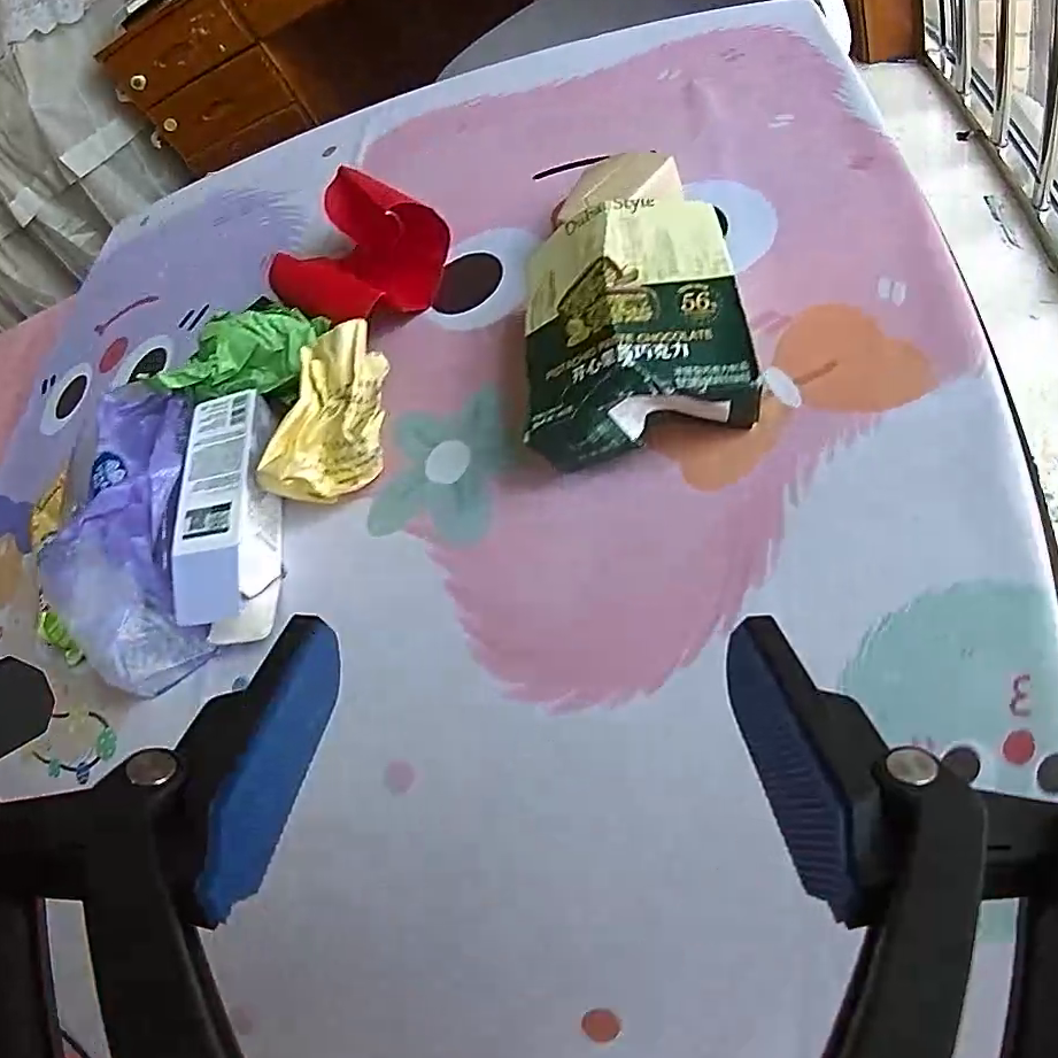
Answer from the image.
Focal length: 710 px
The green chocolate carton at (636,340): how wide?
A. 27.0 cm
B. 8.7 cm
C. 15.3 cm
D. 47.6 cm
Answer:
B
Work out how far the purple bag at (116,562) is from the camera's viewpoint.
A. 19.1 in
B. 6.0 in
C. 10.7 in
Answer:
C
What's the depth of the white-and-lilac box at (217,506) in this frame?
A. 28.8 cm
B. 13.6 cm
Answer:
A
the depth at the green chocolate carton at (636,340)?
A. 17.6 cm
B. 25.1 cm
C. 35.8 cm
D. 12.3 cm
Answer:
B
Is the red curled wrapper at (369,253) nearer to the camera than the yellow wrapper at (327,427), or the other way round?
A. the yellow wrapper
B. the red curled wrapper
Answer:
A
